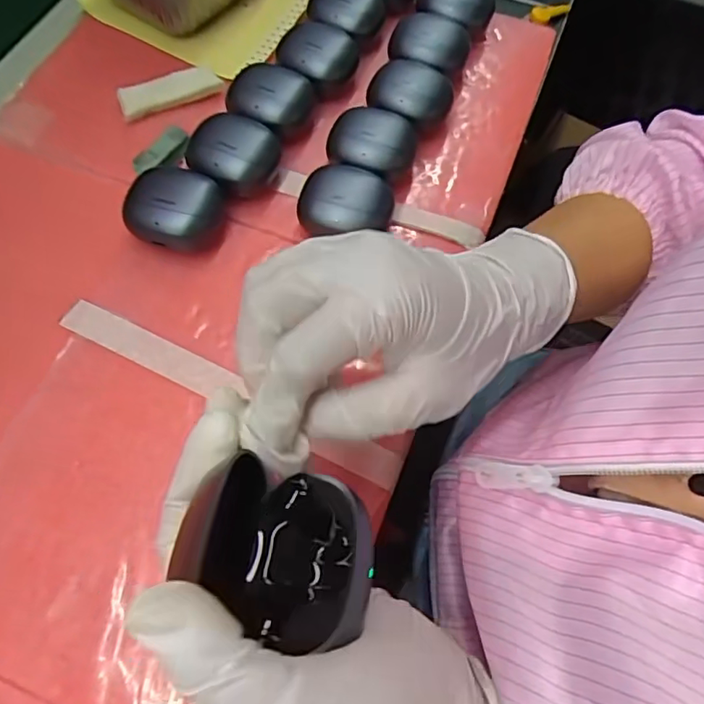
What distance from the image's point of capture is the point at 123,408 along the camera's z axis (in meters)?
0.30

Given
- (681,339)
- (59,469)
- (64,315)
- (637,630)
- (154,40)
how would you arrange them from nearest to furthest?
(637,630), (681,339), (59,469), (64,315), (154,40)

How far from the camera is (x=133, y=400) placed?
0.977ft

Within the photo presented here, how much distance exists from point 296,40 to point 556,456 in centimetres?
32.2

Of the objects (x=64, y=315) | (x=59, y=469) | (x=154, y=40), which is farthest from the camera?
(x=154, y=40)

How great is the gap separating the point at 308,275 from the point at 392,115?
213 mm

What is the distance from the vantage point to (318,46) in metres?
0.37

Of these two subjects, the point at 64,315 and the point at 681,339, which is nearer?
the point at 681,339

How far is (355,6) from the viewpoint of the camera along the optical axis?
0.39 m

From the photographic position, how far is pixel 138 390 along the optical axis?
0.30m

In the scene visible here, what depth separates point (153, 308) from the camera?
322mm

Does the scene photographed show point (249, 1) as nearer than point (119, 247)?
No

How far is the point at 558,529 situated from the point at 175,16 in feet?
1.34

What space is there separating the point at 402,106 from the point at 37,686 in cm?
37.6

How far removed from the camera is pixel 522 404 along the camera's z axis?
0.27 m

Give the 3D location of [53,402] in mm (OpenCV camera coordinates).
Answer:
(-160, 27, 293)

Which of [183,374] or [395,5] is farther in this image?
[395,5]

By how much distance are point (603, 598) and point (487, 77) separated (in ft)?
1.22

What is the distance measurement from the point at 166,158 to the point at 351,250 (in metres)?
0.22

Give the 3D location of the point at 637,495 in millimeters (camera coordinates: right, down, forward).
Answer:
(101, 51, 193)

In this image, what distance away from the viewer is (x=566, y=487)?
204 millimetres

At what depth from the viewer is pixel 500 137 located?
0.39m

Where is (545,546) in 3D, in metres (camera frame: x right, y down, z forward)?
(0.072, 0.072, 0.202)
